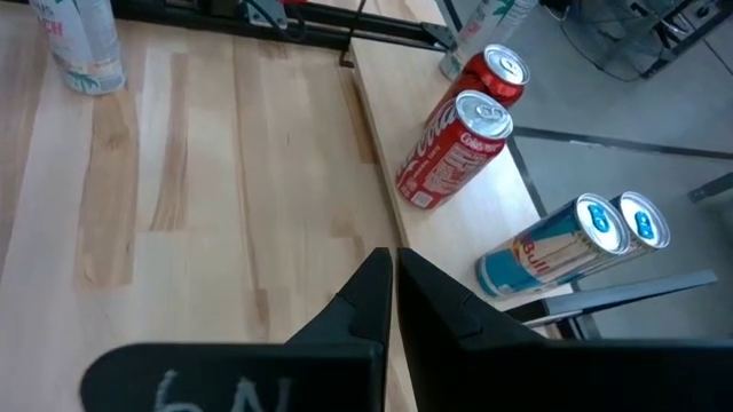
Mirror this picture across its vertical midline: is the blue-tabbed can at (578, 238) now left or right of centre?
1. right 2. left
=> 2
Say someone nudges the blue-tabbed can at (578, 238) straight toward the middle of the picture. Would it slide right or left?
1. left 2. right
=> 1
